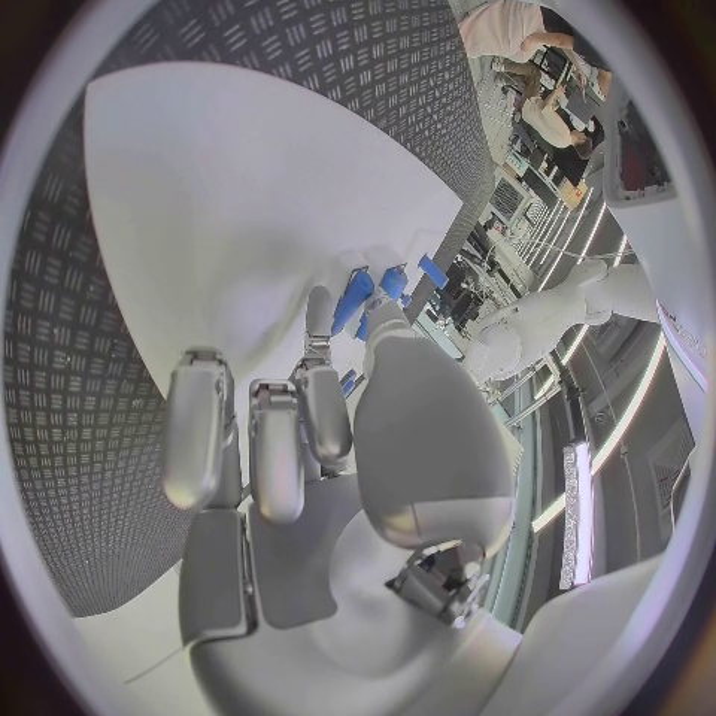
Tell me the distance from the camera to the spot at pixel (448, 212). 23.2 cm.
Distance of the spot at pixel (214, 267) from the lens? 6.3 cm.
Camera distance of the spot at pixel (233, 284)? 7.5 cm.
